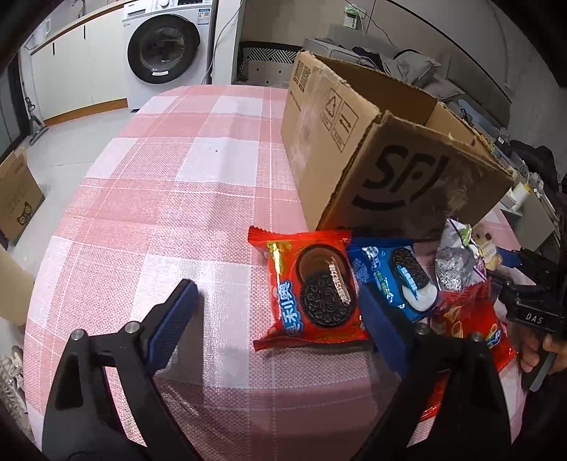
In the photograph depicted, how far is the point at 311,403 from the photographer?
12.7cm

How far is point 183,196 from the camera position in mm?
236

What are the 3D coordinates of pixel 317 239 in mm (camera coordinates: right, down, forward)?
(33, 13, 173)

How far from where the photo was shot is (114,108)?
5.737 ft

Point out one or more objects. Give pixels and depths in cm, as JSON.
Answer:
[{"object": "red cookie pack", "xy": [312, 291], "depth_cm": 14.7}]

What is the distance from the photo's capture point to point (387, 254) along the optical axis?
17.4 cm

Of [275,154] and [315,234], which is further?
[275,154]

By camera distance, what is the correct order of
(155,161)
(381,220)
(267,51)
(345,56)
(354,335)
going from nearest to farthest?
(354,335) → (381,220) → (155,161) → (345,56) → (267,51)

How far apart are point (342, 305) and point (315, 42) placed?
7.854ft

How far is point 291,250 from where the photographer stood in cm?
16.4

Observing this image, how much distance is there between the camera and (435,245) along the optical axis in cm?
23.4

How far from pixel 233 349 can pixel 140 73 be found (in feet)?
7.481

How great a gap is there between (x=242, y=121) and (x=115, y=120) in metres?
2.269

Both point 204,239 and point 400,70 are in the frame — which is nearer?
point 204,239

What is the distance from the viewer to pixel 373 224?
0.189 m

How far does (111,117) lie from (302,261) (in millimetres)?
2658

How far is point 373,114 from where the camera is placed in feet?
0.347

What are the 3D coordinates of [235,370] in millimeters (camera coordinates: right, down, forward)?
(-31, 113, 139)
